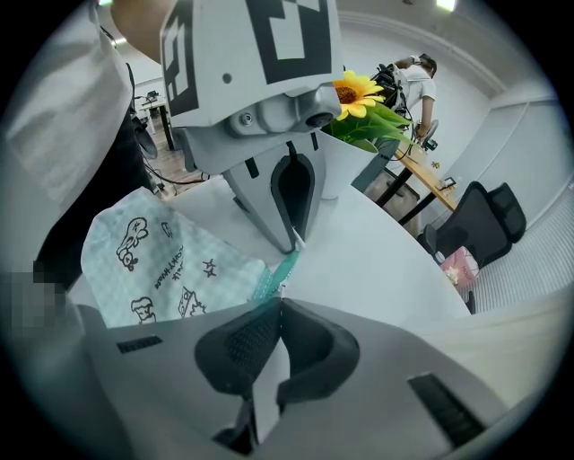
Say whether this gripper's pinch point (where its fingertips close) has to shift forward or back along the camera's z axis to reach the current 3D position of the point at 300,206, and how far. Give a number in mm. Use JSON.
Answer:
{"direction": "forward", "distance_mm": 30}

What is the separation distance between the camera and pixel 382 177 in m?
2.087

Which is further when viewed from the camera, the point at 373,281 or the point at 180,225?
the point at 373,281

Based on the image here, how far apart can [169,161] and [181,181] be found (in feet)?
1.728

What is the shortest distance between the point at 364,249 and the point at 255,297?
0.520 ft

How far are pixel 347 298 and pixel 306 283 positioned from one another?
5.1cm

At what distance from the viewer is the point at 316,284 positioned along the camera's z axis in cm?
13.6

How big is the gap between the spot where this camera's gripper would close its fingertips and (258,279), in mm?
19

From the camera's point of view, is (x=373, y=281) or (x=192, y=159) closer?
(x=192, y=159)

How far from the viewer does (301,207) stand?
0.136m

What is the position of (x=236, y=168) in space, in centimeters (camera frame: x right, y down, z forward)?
(-3.6, -4.7, 9.4)

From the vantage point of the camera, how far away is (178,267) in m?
0.097

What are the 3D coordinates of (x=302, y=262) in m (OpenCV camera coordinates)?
(0.020, 0.035, 0.146)

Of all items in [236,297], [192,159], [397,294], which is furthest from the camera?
[397,294]

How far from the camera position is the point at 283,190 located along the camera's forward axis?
13.5cm

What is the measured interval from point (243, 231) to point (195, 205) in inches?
3.06

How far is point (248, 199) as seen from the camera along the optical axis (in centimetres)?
10.6

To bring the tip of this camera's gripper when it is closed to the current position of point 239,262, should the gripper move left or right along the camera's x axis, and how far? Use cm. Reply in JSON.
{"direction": "left", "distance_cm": 3.3}

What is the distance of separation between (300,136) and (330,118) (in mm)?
31

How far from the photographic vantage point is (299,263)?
0.476 feet

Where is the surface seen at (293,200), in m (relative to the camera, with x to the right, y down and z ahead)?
(0.009, -0.031, 0.137)

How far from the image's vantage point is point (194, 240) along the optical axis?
0.110 meters

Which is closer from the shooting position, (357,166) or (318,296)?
(318,296)

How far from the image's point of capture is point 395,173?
209.9 centimetres

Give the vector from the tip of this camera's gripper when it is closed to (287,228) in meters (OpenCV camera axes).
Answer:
(0.010, -0.055, 0.027)

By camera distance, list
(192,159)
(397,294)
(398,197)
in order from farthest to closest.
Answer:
(398,197) > (397,294) > (192,159)

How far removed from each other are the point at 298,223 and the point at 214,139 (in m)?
0.104
